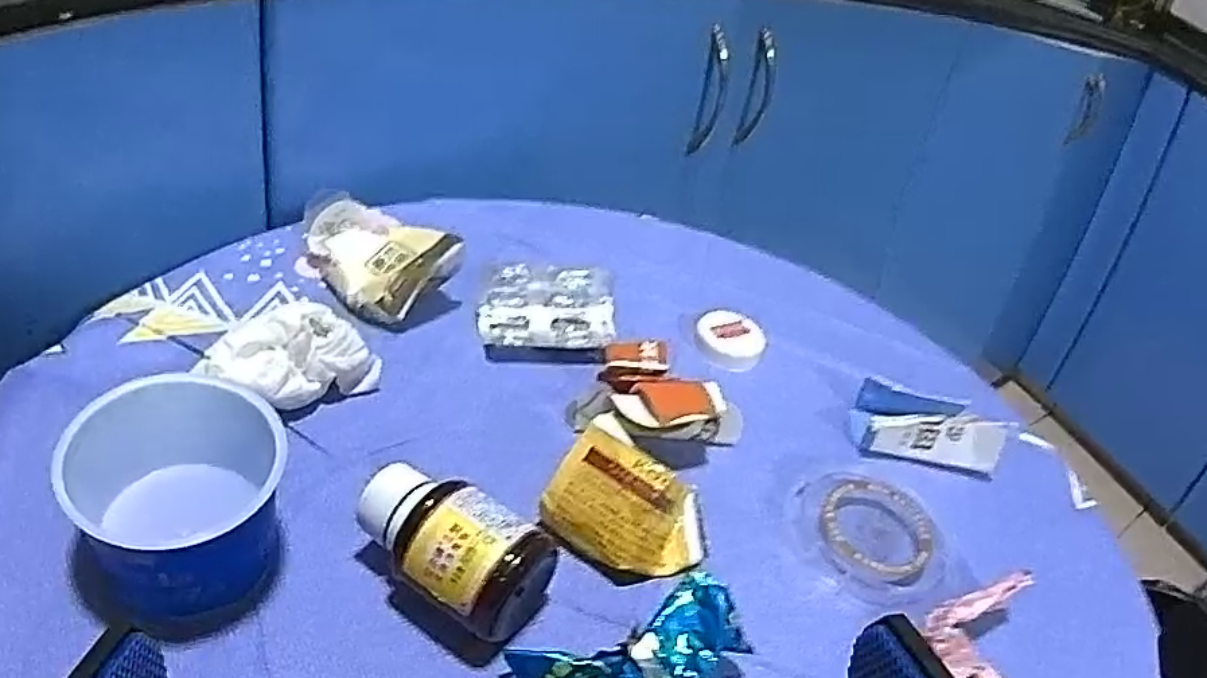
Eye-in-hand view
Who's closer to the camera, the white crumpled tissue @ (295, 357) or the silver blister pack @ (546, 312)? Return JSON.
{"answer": "white crumpled tissue"}
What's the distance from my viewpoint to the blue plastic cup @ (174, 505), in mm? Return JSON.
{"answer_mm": 309}
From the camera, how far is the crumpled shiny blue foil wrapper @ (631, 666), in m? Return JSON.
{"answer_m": 0.263}
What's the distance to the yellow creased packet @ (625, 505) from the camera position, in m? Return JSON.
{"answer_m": 0.315}
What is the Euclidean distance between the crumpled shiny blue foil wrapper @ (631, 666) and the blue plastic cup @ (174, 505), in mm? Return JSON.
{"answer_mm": 185}
